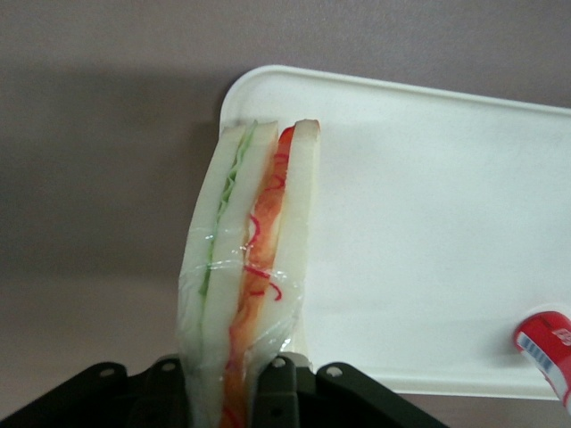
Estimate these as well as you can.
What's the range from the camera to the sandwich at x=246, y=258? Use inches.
The sandwich at x=246, y=258 sits about 5.1 inches away.
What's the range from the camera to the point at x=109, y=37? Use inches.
The point at x=109, y=37 sits about 7.9 inches away.
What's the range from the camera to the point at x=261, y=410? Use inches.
The point at x=261, y=410 sits about 3.4 inches away.
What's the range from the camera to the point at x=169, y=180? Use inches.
The point at x=169, y=180 sits about 9.3 inches away.
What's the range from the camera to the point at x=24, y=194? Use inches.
The point at x=24, y=194 sits about 9.2 inches away.
